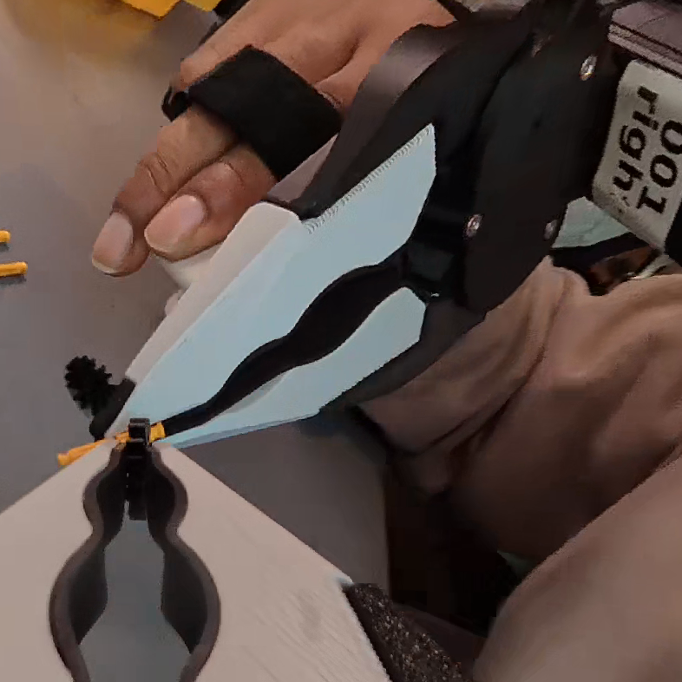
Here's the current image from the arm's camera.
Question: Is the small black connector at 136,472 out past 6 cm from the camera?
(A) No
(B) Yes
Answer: (B)

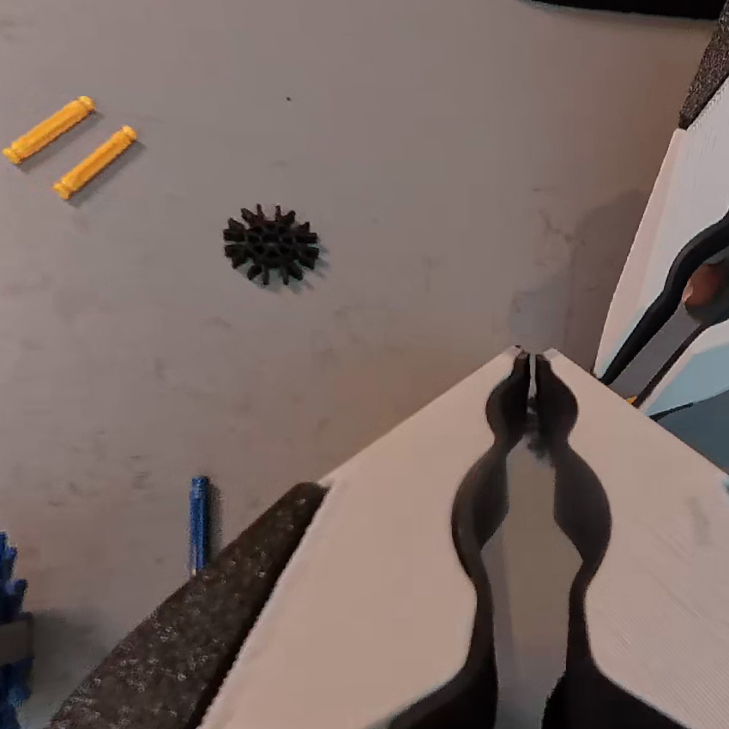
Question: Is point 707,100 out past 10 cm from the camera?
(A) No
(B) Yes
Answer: (B)

